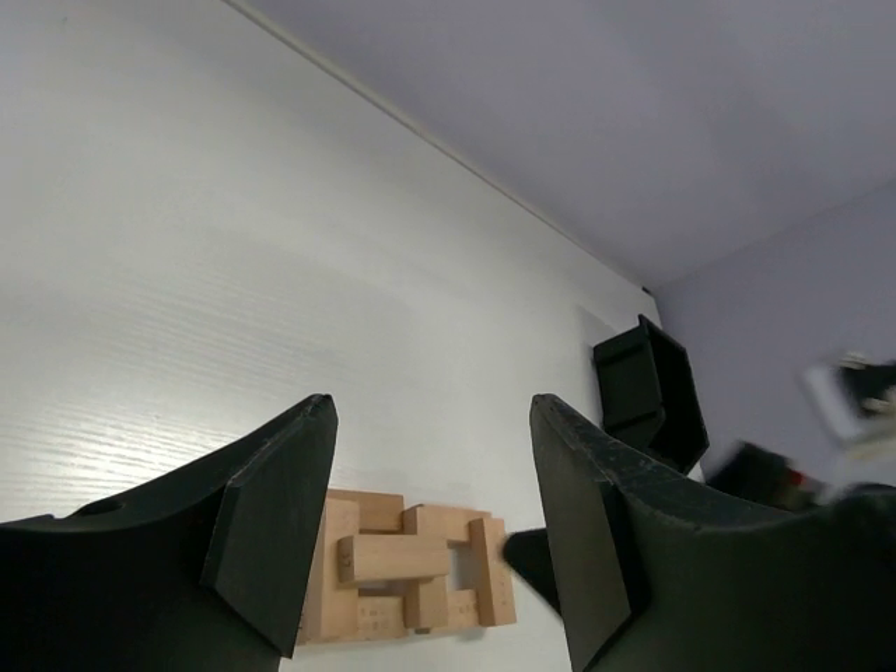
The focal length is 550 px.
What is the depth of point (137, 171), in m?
0.351
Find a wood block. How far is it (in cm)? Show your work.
Location: (368, 556)
Opposite edges: (394, 535), (394, 578)
Apparent size = 578 − 535 = 43 px
Physical size ≈ 2.5 cm
Depth = focal length × physical size ÷ apparent size = 550 × 2.5 ÷ 43 = 32.0 cm
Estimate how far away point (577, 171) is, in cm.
70.9
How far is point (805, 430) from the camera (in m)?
0.752
